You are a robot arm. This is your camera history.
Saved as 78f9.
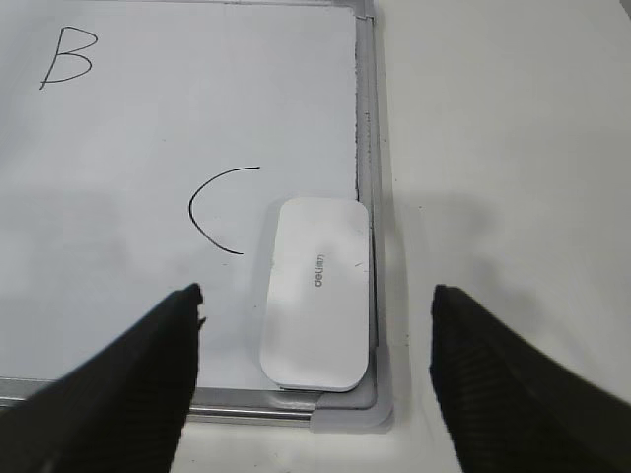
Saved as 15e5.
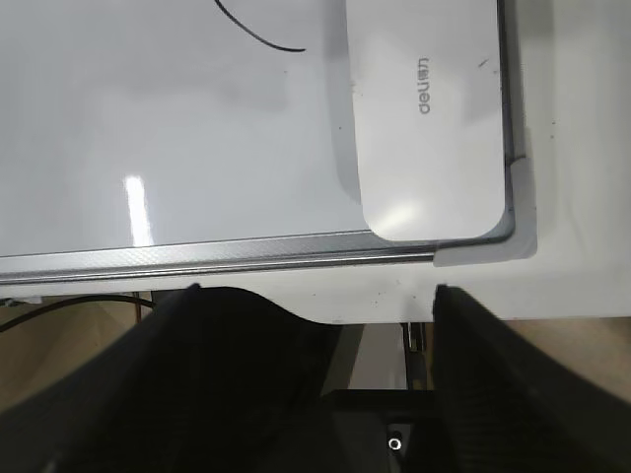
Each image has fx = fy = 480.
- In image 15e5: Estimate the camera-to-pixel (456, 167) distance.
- It's about 0.204 m away.
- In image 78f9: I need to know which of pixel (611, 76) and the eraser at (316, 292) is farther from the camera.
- Probably pixel (611, 76).
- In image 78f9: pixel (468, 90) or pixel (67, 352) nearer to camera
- Pixel (67, 352), by the look of it.
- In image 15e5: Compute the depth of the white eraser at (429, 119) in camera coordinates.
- I'd estimate 0.202 m.
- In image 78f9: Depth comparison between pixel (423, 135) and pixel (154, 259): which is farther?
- The farther one is pixel (423, 135).
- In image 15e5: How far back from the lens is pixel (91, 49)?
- Maybe 0.266 m.
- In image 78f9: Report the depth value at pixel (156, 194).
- Roughly 0.370 m.
